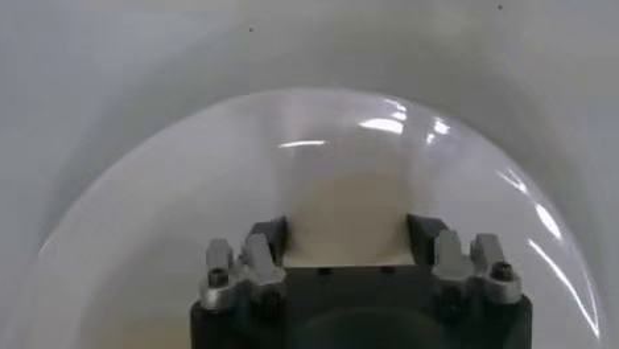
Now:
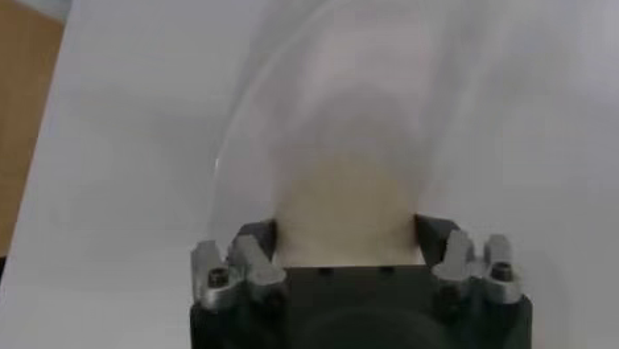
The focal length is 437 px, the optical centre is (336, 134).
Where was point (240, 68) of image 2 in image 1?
[43, 228]
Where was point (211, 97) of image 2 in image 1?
[13, 262]
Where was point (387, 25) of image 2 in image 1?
[178, 179]
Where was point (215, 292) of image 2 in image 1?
on the gripper
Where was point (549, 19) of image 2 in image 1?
[338, 153]
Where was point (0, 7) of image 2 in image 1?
out of view
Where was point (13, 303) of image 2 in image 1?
out of view
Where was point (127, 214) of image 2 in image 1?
out of view
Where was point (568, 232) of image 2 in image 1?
out of view
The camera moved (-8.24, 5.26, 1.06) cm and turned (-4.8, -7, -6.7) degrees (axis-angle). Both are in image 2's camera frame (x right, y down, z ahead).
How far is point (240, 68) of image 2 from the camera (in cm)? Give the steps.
Match in image 1: (43, 228)
Lens distortion: small
Without the rotation = (43, 228) rotated by (4.8, 7, 6.7) degrees = (111, 156)
Disparity in x = 111 - 240 = -129 px
Pixels from centre = 111 - 336 = -225 px
Depth = (focal length × move right - pixels from centre × move ahead) / disparity = (437 × (-8.24) - (-225) × 1.06) / (-129) = (-3600.88 - (-238.5)) / (-129) = -3362.38 / (-129) = 26.1 cm
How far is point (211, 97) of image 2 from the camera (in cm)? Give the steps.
Match in image 1: (13, 262)
Lens distortion: small
Without the rotation = (13, 262) rotated by (4.8, 7, 6.7) degrees = (84, 183)
Disparity in x = 84 - 211 = -127 px
Pixels from centre = 84 - 336 = -252 px
Depth = (focal length × move right - pixels from centre × move ahead) / disparity = (437 × (-8.24) - (-252) × 1.06) / (-127) = (-3600.88 - (-267.12)) / (-127) = -3333.76 / (-127) = 26.3 cm
